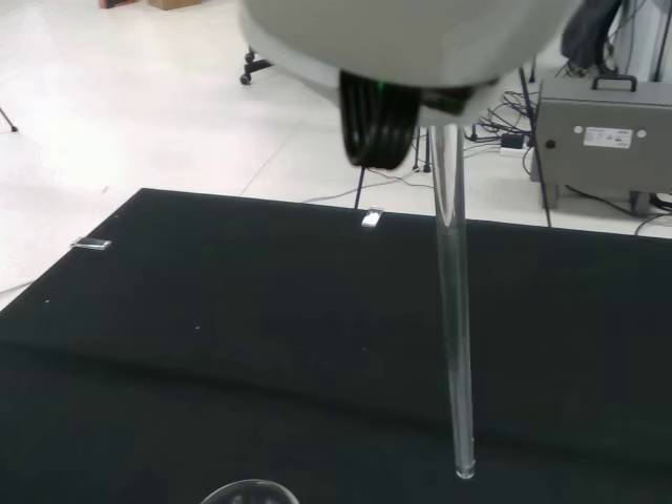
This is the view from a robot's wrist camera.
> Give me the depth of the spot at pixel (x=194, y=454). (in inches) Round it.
Roughly 21 inches.
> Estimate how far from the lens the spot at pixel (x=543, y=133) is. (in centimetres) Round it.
Roughly 212 centimetres.
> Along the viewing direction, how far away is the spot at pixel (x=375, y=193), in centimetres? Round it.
Roughly 236 centimetres.
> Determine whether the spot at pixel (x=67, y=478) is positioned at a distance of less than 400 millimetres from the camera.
No.
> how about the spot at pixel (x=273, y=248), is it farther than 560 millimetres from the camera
Yes.
